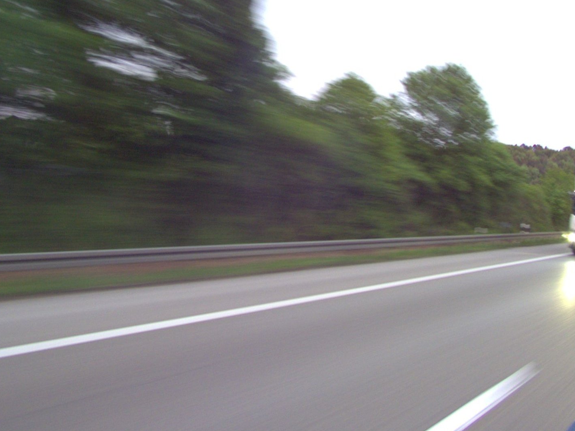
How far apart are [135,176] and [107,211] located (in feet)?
4.71

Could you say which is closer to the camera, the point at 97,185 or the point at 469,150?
the point at 97,185

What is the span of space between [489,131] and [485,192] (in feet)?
14.0

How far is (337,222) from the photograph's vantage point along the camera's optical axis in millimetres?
19789

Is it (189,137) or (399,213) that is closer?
(189,137)

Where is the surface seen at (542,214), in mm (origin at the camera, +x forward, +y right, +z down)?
(40130, 24573, -70)

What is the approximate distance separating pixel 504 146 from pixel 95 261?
33.3 m

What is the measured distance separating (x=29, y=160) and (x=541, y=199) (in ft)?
148

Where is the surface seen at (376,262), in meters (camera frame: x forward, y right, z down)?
(13.80, 3.03, 1.54)

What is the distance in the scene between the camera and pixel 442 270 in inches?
472

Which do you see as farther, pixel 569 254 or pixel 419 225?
pixel 419 225

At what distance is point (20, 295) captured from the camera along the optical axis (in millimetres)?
7160

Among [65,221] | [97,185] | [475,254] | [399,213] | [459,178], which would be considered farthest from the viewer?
[459,178]

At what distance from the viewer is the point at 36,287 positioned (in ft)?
24.7

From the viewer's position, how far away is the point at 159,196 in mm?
13301

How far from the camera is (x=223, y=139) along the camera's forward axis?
1507 cm

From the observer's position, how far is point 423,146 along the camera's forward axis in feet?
91.0

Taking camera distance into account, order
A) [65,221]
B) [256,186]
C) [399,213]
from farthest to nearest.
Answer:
[399,213]
[256,186]
[65,221]

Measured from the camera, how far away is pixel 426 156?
93.3 ft

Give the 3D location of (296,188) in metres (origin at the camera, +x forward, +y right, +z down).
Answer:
(21.63, 0.46, -1.42)

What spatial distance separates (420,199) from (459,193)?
354cm

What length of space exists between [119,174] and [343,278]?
788cm

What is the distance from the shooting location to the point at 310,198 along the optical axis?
18733 mm
